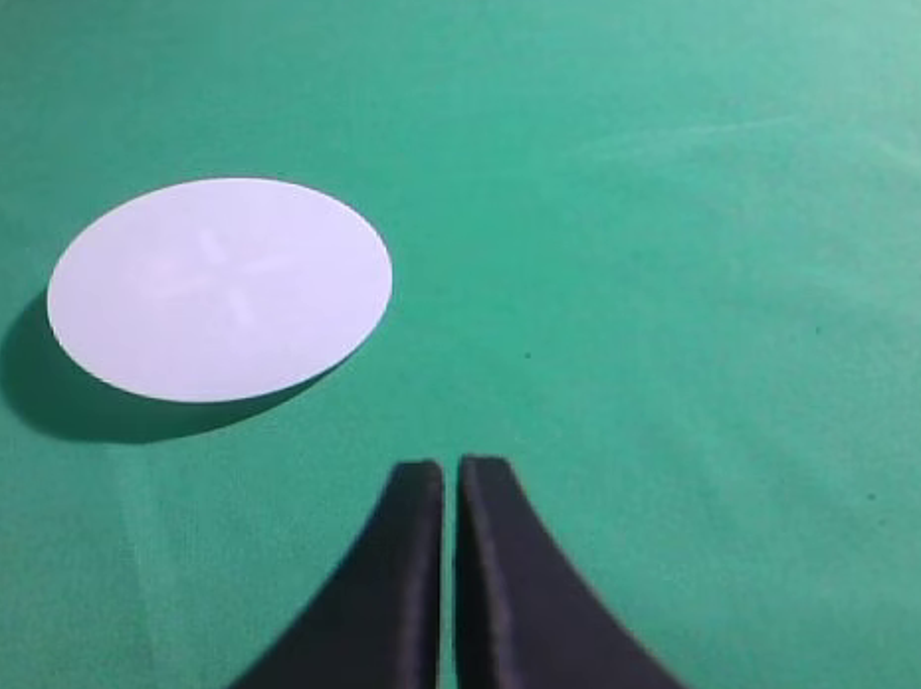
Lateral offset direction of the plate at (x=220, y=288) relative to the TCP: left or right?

Left

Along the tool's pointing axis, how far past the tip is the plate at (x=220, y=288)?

22 centimetres

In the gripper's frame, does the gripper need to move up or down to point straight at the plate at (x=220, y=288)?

Down

